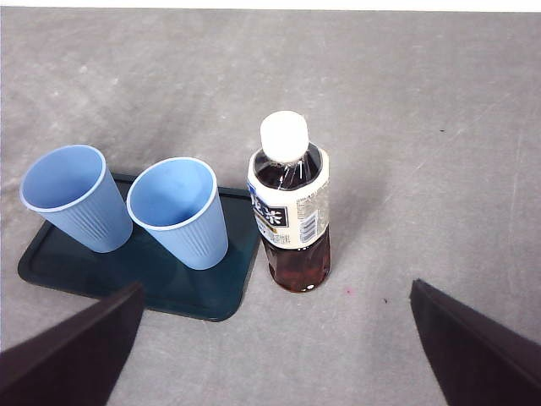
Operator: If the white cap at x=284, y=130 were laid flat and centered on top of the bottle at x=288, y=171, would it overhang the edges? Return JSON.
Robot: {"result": "no"}
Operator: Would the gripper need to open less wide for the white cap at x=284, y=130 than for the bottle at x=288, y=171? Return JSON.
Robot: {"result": "yes"}
